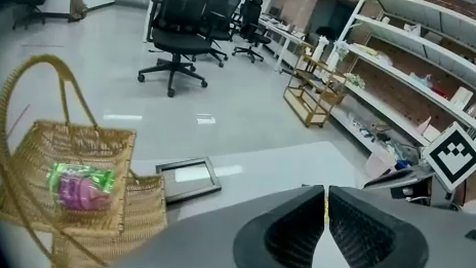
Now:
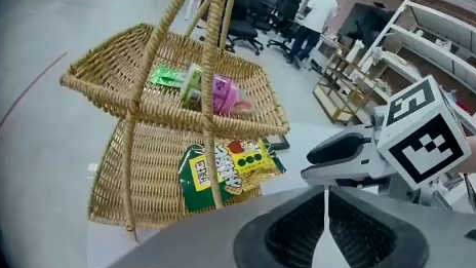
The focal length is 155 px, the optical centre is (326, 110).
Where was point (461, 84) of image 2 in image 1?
[435, 67]
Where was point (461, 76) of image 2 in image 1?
[434, 59]
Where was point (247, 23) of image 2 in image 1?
[201, 38]
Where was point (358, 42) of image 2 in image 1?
[322, 39]
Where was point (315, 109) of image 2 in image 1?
[288, 114]
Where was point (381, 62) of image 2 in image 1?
[349, 55]
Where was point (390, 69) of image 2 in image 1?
[362, 61]
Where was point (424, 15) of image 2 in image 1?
[389, 1]
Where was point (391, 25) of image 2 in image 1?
[355, 15]
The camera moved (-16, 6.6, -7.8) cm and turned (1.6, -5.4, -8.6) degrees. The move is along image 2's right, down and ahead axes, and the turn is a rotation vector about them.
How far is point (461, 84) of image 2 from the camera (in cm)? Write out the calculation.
Match in image 1: (435, 67)
Lens distortion: too large to triangulate
Estimated depth ≈ 171.4 cm
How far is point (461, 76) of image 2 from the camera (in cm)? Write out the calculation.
Match in image 1: (434, 59)
Lens distortion: too large to triangulate
Estimated depth ≈ 162.4 cm
